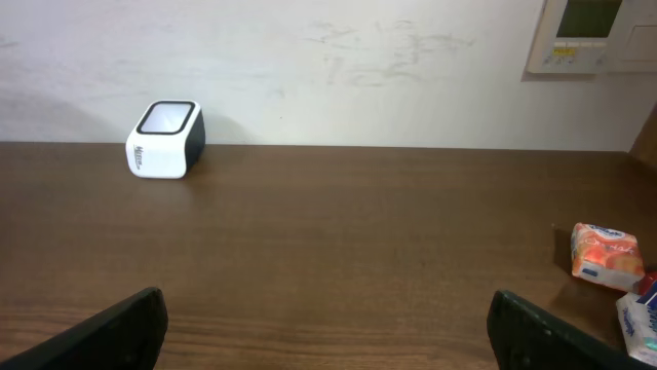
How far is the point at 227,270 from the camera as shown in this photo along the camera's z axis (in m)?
0.342

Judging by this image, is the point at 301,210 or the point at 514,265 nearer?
the point at 514,265

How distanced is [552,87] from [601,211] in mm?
234

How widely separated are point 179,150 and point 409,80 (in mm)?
387

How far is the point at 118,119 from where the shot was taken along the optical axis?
0.614 meters

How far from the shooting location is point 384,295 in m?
0.317

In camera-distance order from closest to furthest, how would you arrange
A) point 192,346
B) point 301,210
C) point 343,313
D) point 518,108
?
point 192,346
point 343,313
point 301,210
point 518,108

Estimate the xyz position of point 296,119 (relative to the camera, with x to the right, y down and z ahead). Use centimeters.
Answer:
(-5.3, -11.6, 60.7)

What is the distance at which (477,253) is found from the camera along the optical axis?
14.58 inches

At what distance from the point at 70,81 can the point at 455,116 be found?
68.6cm

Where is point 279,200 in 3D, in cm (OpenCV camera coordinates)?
(-6.3, 2.4, 46.0)

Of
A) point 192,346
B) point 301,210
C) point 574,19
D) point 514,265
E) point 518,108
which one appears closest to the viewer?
point 192,346

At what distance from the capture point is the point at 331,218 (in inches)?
16.78

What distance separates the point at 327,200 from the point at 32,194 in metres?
0.418

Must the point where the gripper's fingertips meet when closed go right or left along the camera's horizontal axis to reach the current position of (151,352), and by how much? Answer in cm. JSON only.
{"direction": "left", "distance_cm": 4.6}

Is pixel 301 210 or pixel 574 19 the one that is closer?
pixel 301 210

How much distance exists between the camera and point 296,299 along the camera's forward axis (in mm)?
311

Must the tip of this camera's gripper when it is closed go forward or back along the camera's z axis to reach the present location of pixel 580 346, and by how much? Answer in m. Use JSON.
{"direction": "back", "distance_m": 0.032}

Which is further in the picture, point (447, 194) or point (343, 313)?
point (447, 194)

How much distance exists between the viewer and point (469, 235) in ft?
1.305

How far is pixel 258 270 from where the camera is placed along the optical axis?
34.2cm

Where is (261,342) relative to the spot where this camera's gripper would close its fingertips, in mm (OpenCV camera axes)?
(-53, 96, 177)

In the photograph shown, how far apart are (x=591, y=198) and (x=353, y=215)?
35.2 centimetres

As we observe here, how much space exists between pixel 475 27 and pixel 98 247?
0.606 meters

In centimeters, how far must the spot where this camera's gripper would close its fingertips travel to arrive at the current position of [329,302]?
22.7

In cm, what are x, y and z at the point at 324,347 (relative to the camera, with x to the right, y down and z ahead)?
(0.0, 13.3, 26.8)

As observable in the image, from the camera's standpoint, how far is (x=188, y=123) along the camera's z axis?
515 mm
